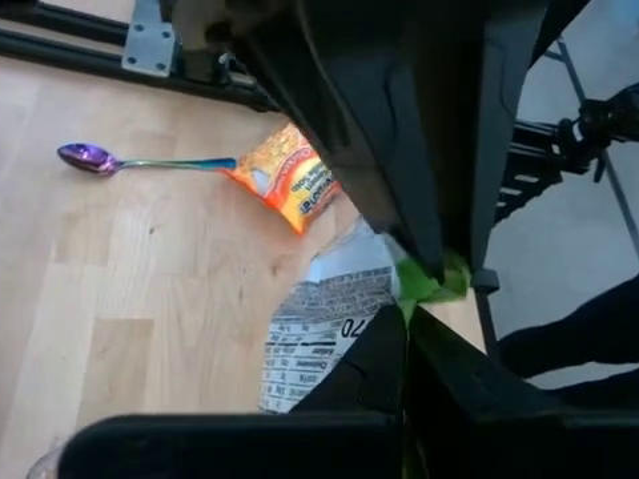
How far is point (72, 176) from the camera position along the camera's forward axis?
45.4 centimetres

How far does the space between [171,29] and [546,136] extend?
596 mm

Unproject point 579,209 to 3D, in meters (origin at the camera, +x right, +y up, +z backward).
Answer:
(1.294, 0.149, -2.030)

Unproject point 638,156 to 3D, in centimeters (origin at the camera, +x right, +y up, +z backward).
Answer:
(192.6, 50.3, -243.1)

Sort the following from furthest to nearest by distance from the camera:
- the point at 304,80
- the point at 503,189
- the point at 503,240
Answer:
1. the point at 503,240
2. the point at 503,189
3. the point at 304,80

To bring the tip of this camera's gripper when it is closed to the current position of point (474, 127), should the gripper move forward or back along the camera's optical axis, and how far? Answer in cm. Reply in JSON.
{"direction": "back", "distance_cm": 1.9}

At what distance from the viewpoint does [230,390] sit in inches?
15.96

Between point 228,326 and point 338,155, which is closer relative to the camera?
point 338,155

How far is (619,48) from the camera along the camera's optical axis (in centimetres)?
300.8

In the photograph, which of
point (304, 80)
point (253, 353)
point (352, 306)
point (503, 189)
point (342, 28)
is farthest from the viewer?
point (503, 189)

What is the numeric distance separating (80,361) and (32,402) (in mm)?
43

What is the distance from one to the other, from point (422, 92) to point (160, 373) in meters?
0.374

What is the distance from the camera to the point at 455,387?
63mm

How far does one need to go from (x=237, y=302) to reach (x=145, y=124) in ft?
0.765

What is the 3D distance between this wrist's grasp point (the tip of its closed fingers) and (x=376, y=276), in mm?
13

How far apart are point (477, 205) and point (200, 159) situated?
453 mm

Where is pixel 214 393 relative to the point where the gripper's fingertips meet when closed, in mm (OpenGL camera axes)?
(-114, -121, -293)

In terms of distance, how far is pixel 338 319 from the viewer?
119mm

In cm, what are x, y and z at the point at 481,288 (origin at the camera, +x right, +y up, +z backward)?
(21.0, -6.3, -54.1)

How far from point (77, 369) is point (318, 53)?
39.5 cm

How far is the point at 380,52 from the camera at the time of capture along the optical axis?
0.247 feet

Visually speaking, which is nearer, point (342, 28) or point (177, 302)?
point (342, 28)

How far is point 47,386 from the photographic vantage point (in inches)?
14.49

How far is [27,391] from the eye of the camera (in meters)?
0.363

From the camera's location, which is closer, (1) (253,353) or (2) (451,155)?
(2) (451,155)

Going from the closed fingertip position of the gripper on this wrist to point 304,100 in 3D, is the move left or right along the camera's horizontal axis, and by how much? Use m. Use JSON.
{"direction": "left", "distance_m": 0.023}

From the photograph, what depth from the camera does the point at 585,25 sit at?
2.998 meters
